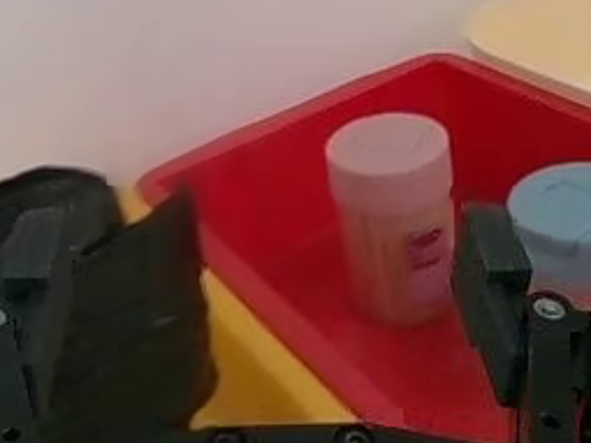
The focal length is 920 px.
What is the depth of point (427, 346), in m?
0.397
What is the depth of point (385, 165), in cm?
38.4
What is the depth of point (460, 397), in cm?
36.8
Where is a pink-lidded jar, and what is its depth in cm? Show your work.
Location: (385, 158)
Endpoints: (387, 114), (396, 322)
Size in pixels = sqrt((396 - 387)^2 + (322 - 114)^2) = 208 px
Actual size ≈ 9.3 cm
Depth = focal length * actual size / size in pixels = 920 * 9.3 / 208 = 41.1 cm
